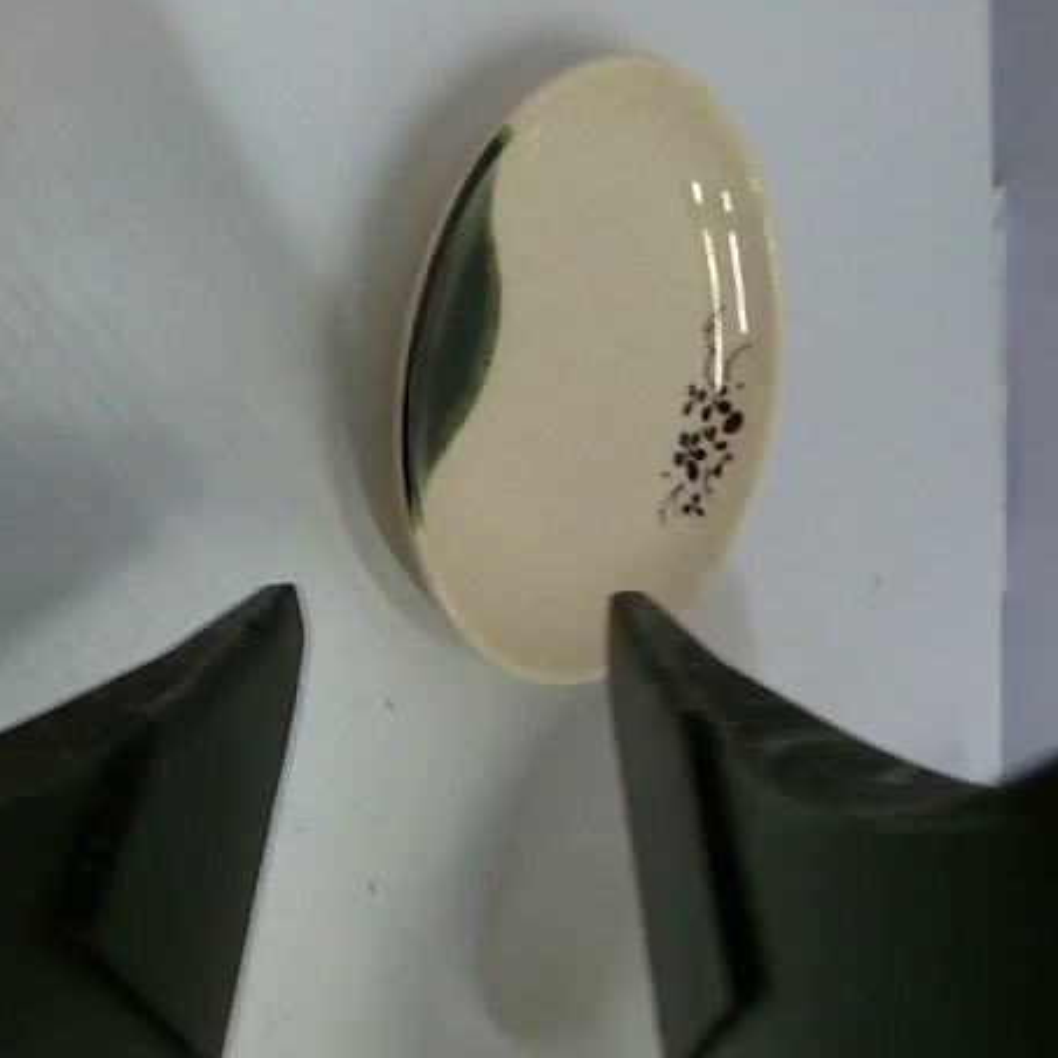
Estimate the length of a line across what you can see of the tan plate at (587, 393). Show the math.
Real size ≈ 14.8 cm
Edges: (549, 680), (632, 57)
Size in pixels = √((632 - 549)² + (680 - 57)²) = 629 px
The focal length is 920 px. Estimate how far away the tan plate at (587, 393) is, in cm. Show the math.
Depth = focal length · real size / size in pixels = 920 · 14.8 / 629 = 21.6 cm
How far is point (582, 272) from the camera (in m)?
0.227
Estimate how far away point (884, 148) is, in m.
0.349
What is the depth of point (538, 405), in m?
0.226
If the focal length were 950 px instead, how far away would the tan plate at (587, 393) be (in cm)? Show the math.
Depth = focal length · real size / size in pixels = 950 · 14.8 / 629 = 22.4 cm
